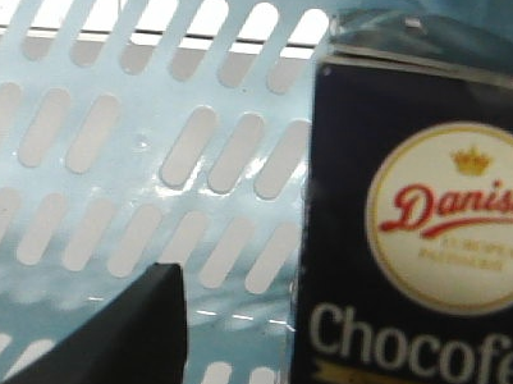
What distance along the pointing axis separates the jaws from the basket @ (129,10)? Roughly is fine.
approximately 12 centimetres
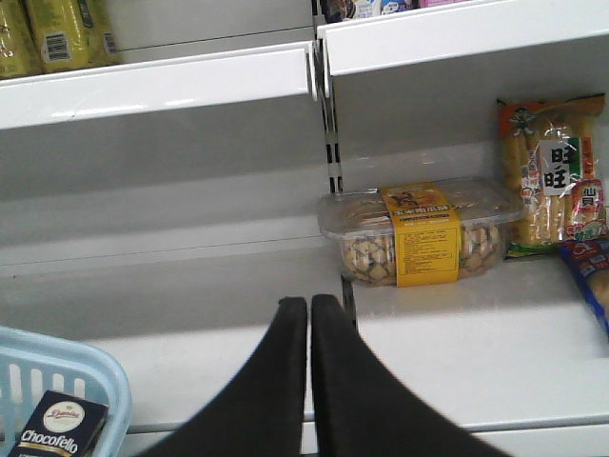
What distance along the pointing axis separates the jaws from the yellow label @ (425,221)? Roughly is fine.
approximately 38 centimetres
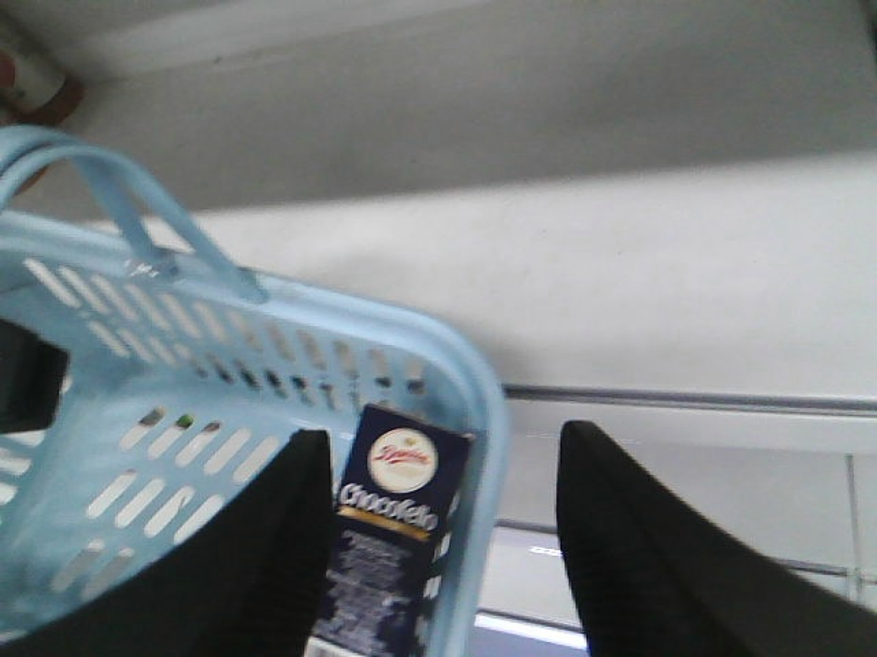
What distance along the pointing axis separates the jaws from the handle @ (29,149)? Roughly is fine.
approximately 15 centimetres
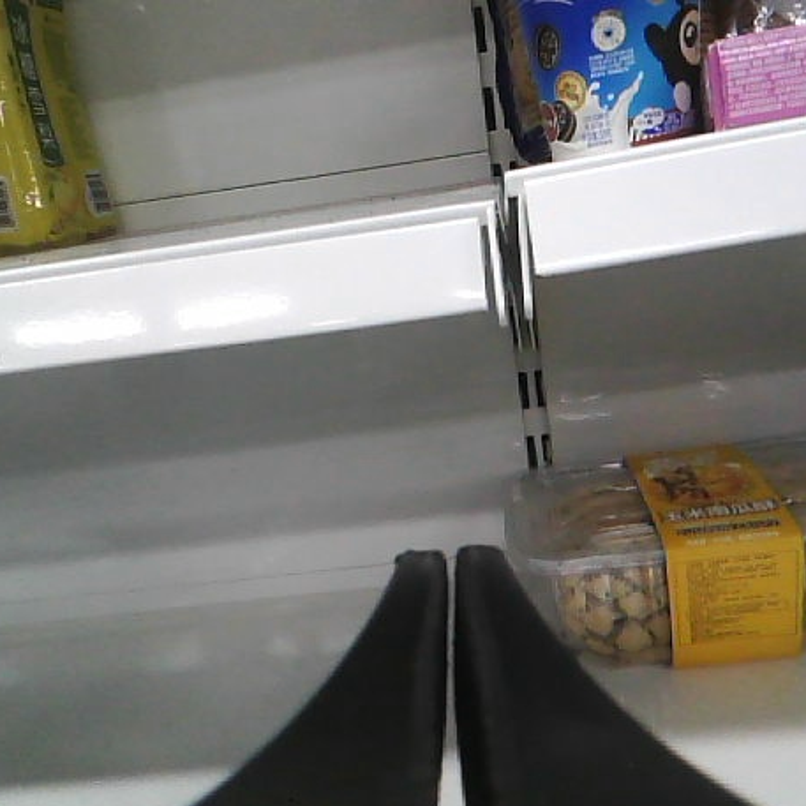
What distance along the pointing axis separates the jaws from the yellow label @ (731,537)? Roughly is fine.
approximately 31 centimetres
